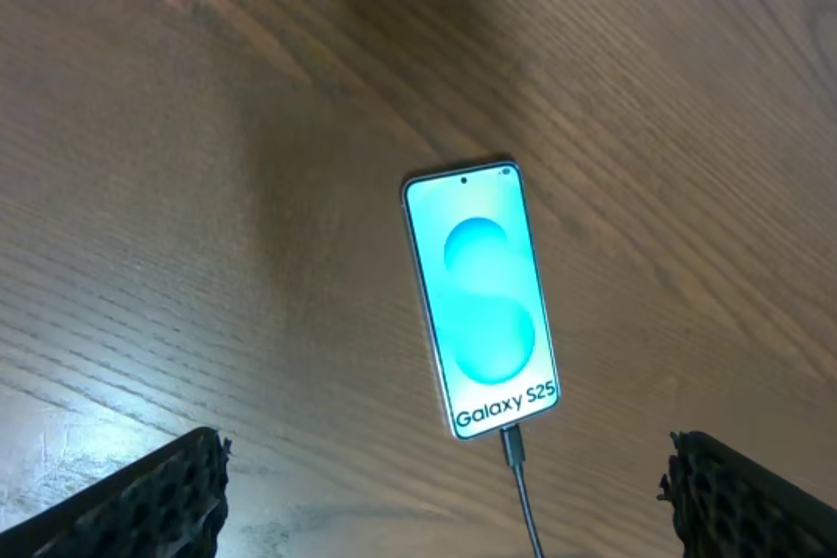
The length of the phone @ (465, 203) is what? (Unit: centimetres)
14.5 centimetres
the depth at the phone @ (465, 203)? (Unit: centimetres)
27.1 centimetres
